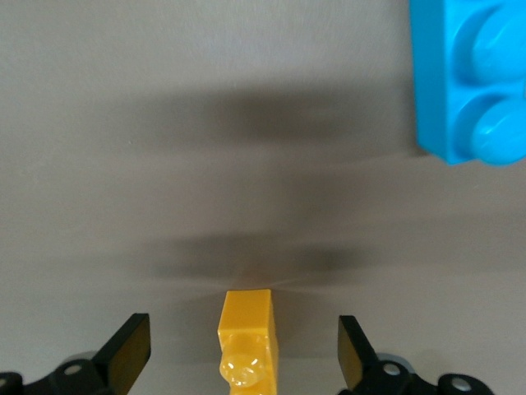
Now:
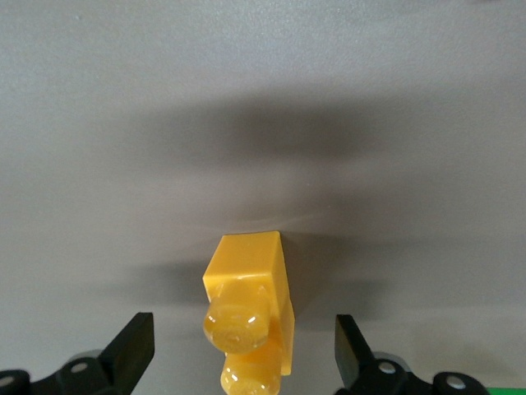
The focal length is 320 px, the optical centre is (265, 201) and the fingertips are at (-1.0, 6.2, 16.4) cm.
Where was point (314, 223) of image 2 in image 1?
[296, 284]
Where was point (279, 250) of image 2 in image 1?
[270, 304]
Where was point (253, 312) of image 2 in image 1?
[254, 358]
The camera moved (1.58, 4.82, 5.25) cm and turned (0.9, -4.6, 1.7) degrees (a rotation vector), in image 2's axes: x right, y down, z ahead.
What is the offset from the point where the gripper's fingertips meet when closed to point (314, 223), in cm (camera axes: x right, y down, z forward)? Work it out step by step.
Same point in image 1: (296, 284)
Lens distortion: small
Without the rotation = (296, 284) rotated by (-0.9, 4.6, -1.7) degrees = (325, 289)
Disparity in y = 289 - 223 = 66 px
Pixels from centre = 289 - 201 = 88 px
Depth = (focal length × move down - pixels from centre × move ahead) / disparity = (320 × 4.82 - 88 × 5.25) / 66 = (1542.4 - 462) / 66 = 1080.4 / 66 = 16.4 cm
Right of the camera = (x - centre x) × depth / focal length = (314 - 265) × 16.4 / 320 = 2.5 cm
Down from the camera = (y - centre y) × depth / focal length = (223 - 201) × 16.4 / 320 = 1.1 cm
From the fingertips = (right, down, depth) - fingertips = (2.5, 1.1, 16.4) - (-1.0, 6.2, 16.4) = (3.5, -5.1, 0.0) cm
Between the fingers? no
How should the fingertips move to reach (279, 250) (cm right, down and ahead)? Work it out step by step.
Same point in image 1: (270, 304)
Lens distortion: small
Without the rotation = (270, 304) rotated by (-0.9, 4.6, -1.7) degrees = (299, 310)
Disparity in y = 310 - 250 = 60 px
Pixels from centre = 310 - 201 = 109 px
Depth = (focal length × move down - pixels from centre × move ahead) / disparity = (320 × 4.82 - 109 × 5.25) / 60 = (1542.4 - 572.25) / 60 = 970.15 / 60 = 16.2 cm
Right of the camera = (x - centre x) × depth / focal length = (279 - 265) × 16.2 / 320 = 0.7 cm
Down from the camera = (y - centre y) × depth / focal length = (250 - 201) × 16.2 / 320 = 2.5 cm
From the fingertips = (right, down, depth) - fingertips = (0.7, 2.5, 16.2) - (-1.0, 6.2, 16.4) = (1.7, -3.7, -0.2) cm
Between the fingers? no
